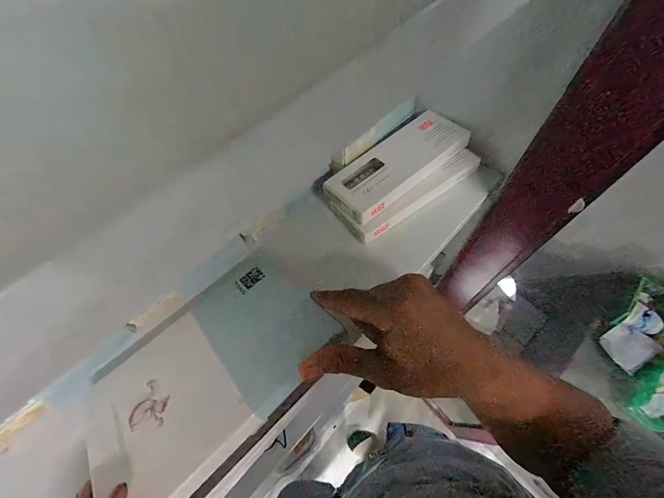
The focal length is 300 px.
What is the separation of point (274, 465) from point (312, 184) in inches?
29.69

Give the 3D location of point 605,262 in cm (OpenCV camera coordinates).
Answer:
(86.9, 4.2, 95.2)

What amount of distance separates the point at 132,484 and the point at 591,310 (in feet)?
4.14

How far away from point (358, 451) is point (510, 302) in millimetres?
894

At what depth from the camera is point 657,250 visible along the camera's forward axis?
2.629 feet

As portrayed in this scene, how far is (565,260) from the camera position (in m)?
1.05

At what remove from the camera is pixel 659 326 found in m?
0.80

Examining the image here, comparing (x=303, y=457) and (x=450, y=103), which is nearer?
(x=450, y=103)

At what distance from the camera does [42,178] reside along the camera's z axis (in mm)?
260

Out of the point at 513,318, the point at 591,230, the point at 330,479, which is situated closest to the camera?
the point at 591,230

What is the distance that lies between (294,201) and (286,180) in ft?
0.09

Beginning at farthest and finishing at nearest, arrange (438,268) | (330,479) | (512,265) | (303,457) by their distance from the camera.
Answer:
(330,479), (303,457), (438,268), (512,265)

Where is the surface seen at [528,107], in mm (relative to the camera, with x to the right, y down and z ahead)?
(188, -135, 287)

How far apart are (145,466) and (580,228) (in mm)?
1188

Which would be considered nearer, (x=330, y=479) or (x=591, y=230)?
(x=591, y=230)

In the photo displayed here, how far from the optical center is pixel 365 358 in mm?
233

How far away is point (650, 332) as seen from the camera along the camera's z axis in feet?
2.65

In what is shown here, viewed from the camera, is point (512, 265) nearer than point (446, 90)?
No

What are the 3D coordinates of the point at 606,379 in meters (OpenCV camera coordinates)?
(0.741, 0.354, 0.809)

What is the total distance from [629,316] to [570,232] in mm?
285

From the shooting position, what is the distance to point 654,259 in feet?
2.72

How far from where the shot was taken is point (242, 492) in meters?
0.70

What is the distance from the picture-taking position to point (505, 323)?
134.7 centimetres
